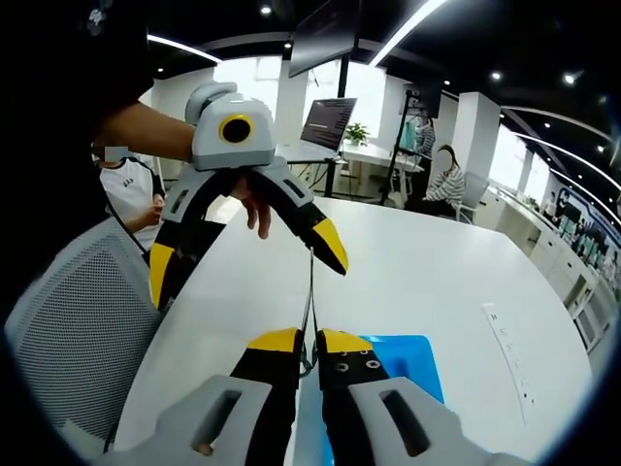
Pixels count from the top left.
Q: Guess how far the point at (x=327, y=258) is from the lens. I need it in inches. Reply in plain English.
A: Measured from the camera, the point at (x=327, y=258) is 6.8 in away.
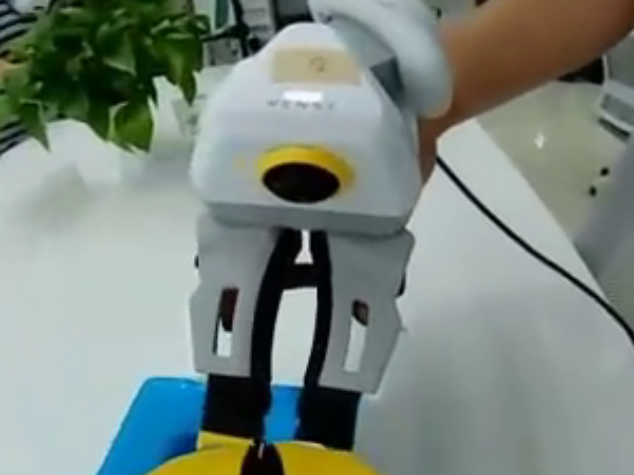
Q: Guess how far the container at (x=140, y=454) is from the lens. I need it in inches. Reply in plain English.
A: Measured from the camera, the container at (x=140, y=454) is 8.3 in away.
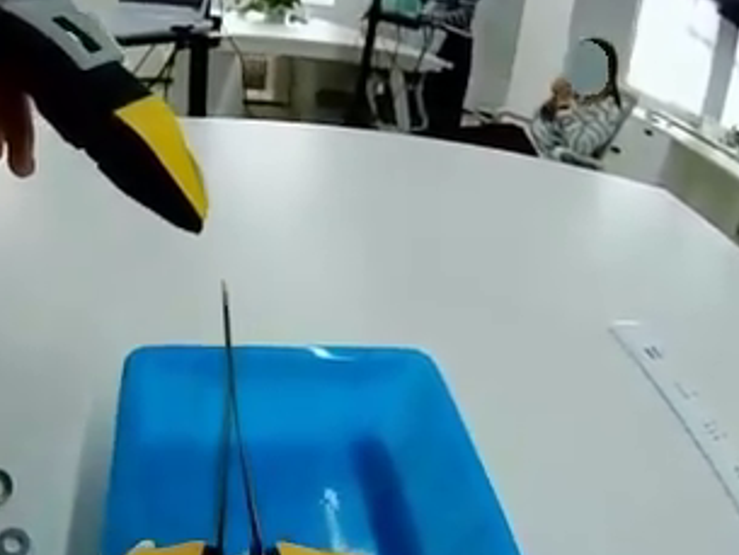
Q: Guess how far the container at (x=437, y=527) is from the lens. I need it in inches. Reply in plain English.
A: Measured from the camera, the container at (x=437, y=527) is 6.9 in away.
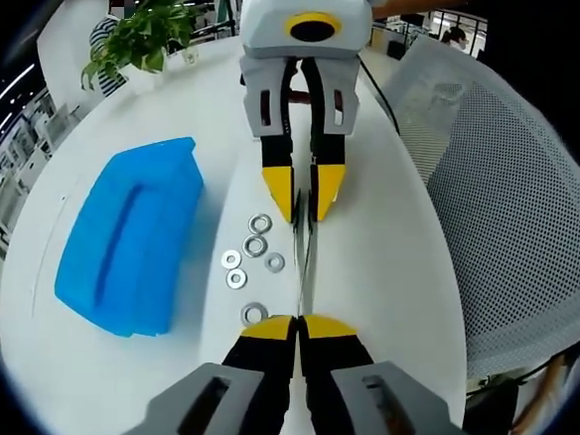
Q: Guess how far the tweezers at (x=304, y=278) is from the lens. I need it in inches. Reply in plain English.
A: Measured from the camera, the tweezers at (x=304, y=278) is 5.8 in away.
